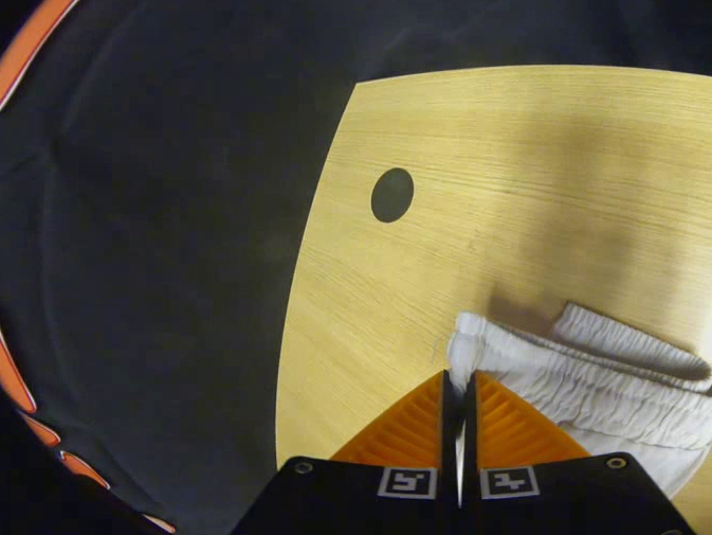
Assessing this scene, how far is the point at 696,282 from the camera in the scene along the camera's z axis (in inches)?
4.55

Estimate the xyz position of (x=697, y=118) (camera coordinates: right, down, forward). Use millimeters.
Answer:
(206, -104, 108)

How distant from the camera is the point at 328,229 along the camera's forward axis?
1.233ft

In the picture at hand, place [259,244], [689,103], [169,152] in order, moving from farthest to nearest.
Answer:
[259,244] > [169,152] > [689,103]

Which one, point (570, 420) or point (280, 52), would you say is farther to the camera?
point (280, 52)

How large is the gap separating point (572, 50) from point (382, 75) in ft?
1.013

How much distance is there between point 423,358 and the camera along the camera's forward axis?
0.260 meters

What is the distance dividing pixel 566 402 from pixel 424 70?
44.0 cm

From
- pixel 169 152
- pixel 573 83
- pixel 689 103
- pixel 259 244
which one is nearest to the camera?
pixel 689 103

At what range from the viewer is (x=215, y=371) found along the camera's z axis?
0.379 metres

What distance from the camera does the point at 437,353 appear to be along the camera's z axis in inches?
9.86

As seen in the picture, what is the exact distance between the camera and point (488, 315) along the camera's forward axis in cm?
22.1

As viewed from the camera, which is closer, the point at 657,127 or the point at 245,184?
the point at 657,127

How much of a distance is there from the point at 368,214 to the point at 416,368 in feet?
0.550

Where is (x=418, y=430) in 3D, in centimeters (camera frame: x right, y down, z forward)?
(1.7, 6.3, 10.2)

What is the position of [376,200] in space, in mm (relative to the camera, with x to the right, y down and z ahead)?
(18, -72, 321)

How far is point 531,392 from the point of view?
16.9 centimetres

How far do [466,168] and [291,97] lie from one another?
0.731 feet

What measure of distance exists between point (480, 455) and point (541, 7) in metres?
0.559

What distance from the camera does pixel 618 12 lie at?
0.266 m

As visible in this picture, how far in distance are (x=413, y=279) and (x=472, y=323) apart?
0.372ft

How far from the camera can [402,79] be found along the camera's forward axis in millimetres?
322

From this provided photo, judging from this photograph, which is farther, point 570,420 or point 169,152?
point 169,152
